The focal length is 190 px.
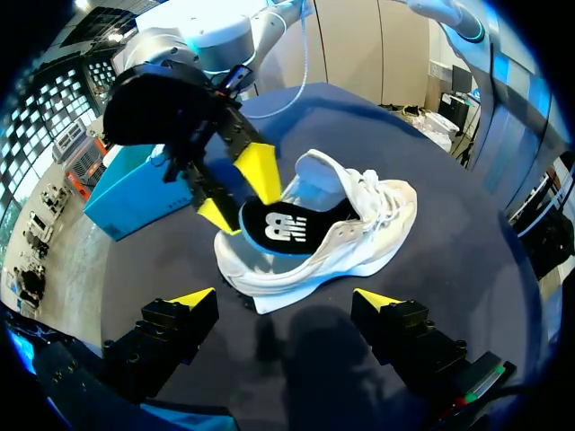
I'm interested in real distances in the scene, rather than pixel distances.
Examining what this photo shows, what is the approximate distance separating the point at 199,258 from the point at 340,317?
24.1cm

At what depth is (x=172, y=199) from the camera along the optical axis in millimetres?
359

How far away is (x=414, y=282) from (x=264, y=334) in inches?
8.43

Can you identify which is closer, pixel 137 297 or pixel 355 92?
pixel 137 297

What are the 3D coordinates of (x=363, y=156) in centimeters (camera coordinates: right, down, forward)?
(17.1, -14.0, 37.8)

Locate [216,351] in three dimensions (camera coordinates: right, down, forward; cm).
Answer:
(-9.5, 17.9, 20.1)

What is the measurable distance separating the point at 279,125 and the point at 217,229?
0.38 metres

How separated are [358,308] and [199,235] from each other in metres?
0.31

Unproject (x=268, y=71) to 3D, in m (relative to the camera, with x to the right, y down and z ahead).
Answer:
(-0.190, -1.602, 1.582)

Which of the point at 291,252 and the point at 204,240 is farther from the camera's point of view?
the point at 204,240

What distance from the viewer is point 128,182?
0.28m

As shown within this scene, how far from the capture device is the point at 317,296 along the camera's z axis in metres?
0.23

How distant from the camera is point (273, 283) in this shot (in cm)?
17.1

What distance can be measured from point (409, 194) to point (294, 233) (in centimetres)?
18.3

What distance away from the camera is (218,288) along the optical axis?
10.16 inches

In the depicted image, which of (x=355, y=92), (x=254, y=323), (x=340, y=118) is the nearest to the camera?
(x=254, y=323)

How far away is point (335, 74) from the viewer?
5.389 ft

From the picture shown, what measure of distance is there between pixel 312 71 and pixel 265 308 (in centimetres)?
226.4

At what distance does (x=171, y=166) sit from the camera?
155mm

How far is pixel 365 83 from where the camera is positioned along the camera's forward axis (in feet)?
5.76

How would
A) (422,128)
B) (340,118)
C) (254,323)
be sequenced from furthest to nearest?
(422,128), (340,118), (254,323)

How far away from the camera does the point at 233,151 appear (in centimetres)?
12.1

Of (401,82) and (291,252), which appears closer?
(291,252)
